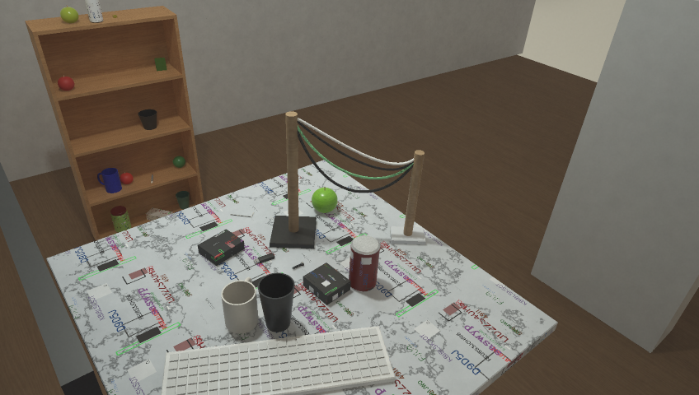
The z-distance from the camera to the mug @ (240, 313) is 101 centimetres.
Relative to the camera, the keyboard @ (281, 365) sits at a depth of 96 centimetres.
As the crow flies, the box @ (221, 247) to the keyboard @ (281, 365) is 38 centimetres.
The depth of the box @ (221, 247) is 122 centimetres.
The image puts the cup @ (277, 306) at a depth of 99 centimetres.
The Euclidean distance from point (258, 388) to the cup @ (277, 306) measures 16 centimetres.
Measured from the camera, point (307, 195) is 147 centimetres away.
